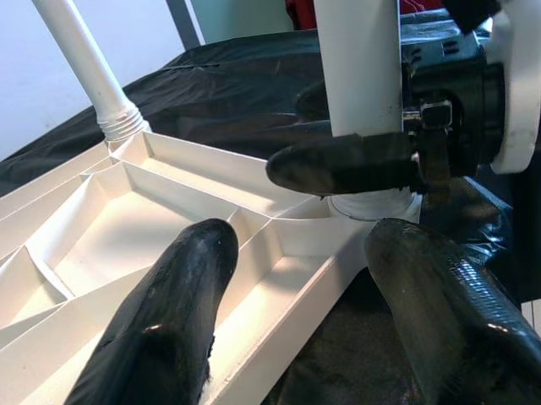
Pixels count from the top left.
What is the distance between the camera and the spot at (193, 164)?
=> 332 mm
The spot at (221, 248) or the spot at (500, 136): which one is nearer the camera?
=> The spot at (221, 248)
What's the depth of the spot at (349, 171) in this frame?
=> 155 mm
